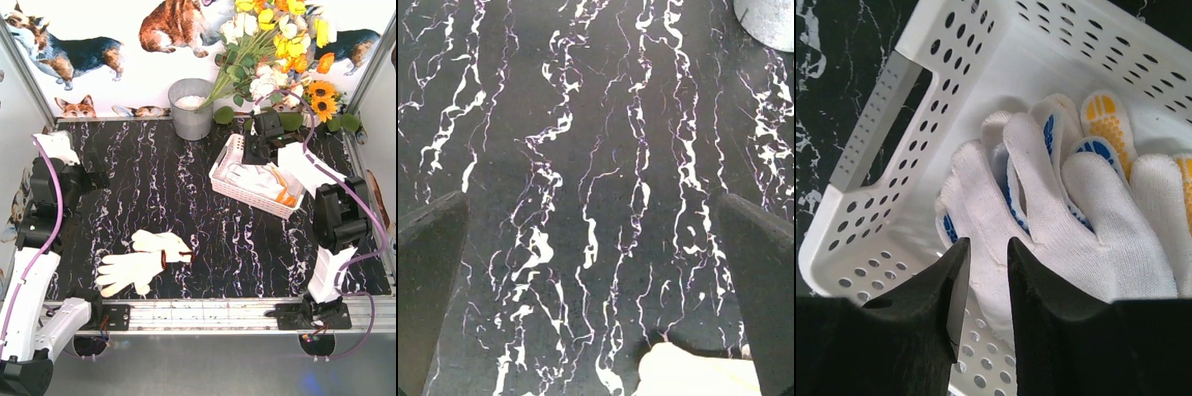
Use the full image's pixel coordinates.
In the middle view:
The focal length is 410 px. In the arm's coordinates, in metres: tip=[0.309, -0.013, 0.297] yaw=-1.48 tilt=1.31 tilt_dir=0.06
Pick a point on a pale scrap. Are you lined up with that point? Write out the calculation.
Pale scrap: pixel (696, 374)
Spot straight below the gripper: (561, 291)
Offset right in the image: about 0.123 m
Offset up in the image: about -0.073 m
Image right, in the arm's axes = (cos(yaw), sin(yaw)) = (cos(-1.48), sin(-1.48)) = (0.091, -0.996)
Image up, in the arm's axes = (-sin(yaw), cos(yaw)) = (0.996, 0.091)
Move = offset right * image right + offset up * image up = 0.123 * (0.091, -0.996) + (-0.073) * (0.996, 0.091) = (-0.062, -0.129) m
Goal = tip + move = (0.309, -0.013) + (-0.062, -0.129) = (0.247, -0.142) m
Length of the move = sqrt((-0.062)^2 + (-0.129)^2) = 0.143 m
Lined up (within 0.02 m)? 0.143 >= 0.02, so no
